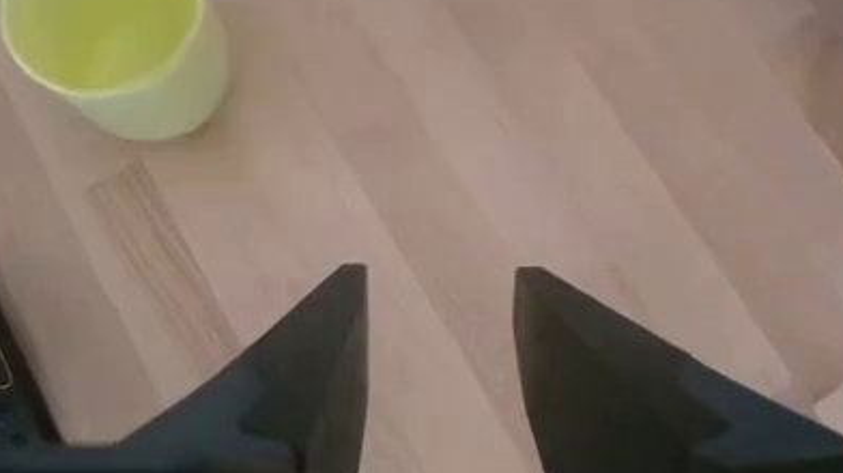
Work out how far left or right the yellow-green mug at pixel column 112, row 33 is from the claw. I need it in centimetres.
left by 15.9 centimetres
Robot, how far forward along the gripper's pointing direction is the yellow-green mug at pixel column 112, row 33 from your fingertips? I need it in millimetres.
~276 millimetres
